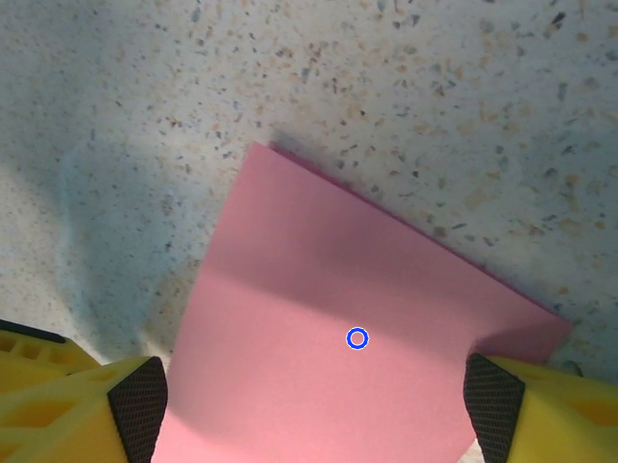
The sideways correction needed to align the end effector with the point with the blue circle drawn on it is twelve millimetres right.
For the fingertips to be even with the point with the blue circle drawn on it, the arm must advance eighteen millimetres.
